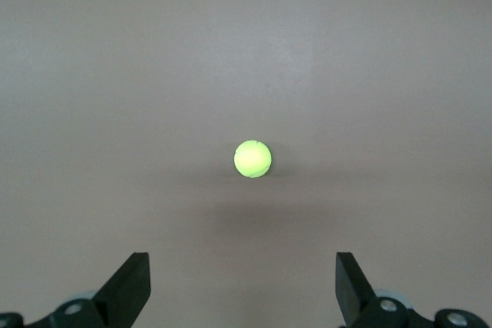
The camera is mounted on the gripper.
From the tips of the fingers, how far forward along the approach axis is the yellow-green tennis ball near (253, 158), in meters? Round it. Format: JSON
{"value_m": 0.38}
